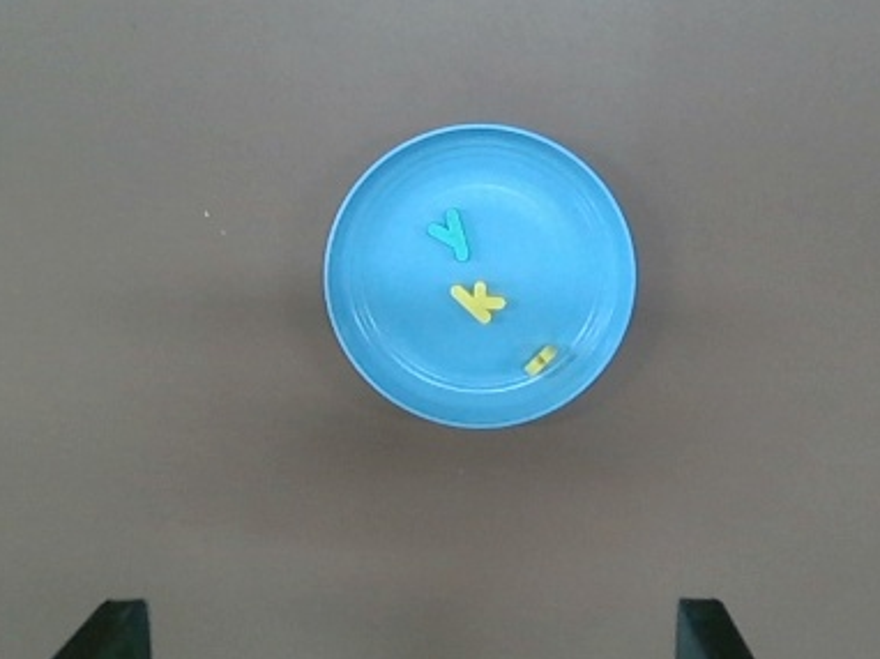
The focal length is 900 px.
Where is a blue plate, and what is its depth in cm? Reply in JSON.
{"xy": [478, 273], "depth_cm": 58.6}
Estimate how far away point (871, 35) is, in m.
0.559
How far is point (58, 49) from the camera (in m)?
0.562
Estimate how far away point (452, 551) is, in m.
0.632
